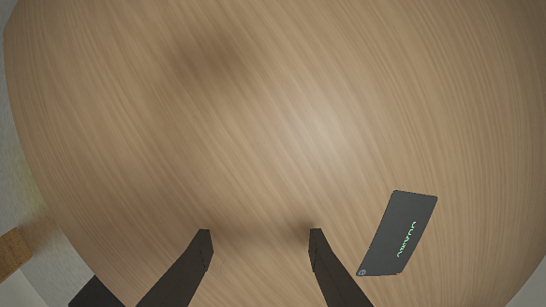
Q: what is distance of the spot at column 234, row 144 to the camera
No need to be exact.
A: 135 mm
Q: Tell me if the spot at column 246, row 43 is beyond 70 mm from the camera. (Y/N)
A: Y
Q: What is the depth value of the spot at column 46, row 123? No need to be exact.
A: 129 mm
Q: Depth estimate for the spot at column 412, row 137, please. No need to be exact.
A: 133 mm
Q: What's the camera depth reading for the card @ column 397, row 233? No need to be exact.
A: 150 mm
